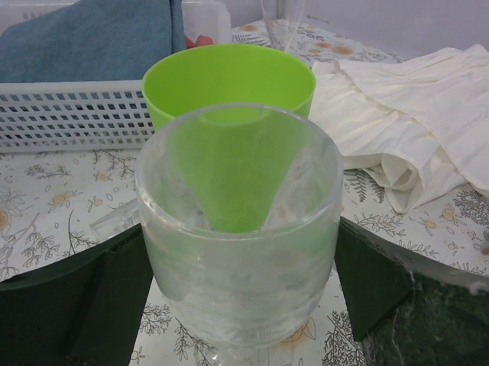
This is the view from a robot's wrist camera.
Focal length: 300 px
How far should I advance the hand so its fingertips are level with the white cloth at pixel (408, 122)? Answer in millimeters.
Still 180 millimeters.
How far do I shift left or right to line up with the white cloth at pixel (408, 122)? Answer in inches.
That's 6.9 inches right.
